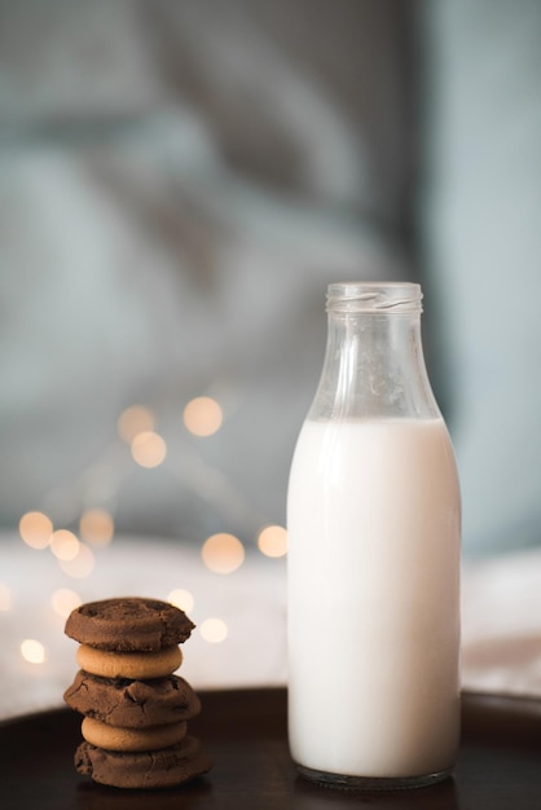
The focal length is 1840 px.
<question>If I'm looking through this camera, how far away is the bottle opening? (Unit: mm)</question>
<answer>757 millimeters</answer>
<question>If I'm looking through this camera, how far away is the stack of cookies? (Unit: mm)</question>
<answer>731 millimeters</answer>
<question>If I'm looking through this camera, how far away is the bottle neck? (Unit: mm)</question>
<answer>766 millimeters</answer>
